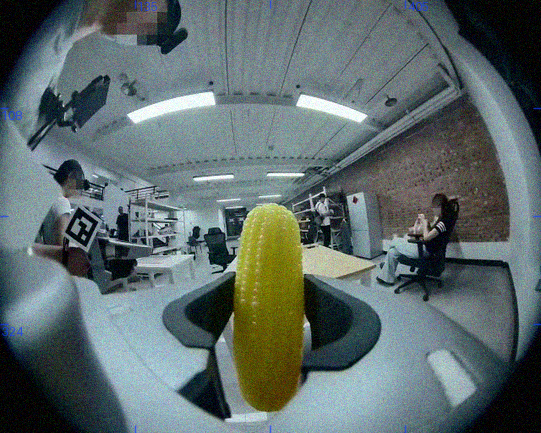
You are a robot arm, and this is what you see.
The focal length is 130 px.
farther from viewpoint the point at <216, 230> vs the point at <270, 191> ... The point at <270, 191>.
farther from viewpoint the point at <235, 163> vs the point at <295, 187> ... The point at <295, 187>.
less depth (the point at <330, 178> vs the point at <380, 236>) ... The point at <380, 236>.
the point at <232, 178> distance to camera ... 439 cm.
